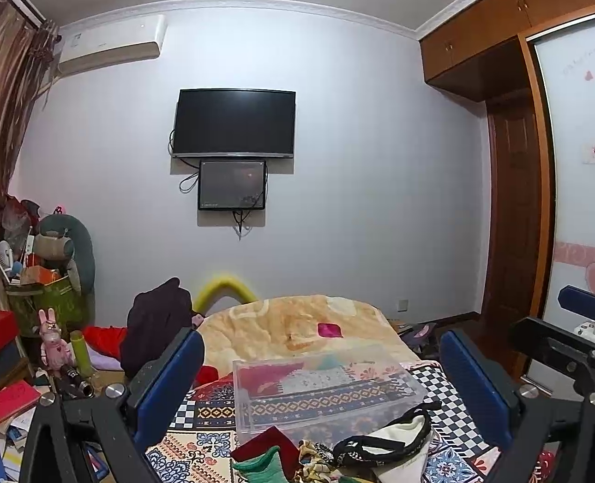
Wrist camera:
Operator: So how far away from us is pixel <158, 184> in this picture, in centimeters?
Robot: approx. 156.1 cm
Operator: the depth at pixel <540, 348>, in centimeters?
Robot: approx. 8.5 cm
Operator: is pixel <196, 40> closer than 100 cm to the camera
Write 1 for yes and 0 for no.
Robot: 0
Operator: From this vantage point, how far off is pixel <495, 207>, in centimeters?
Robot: approx. 200.0 cm
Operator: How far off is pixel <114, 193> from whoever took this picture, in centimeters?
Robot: approx. 149.6 cm
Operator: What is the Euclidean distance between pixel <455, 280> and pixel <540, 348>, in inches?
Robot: approx. 94.3 in
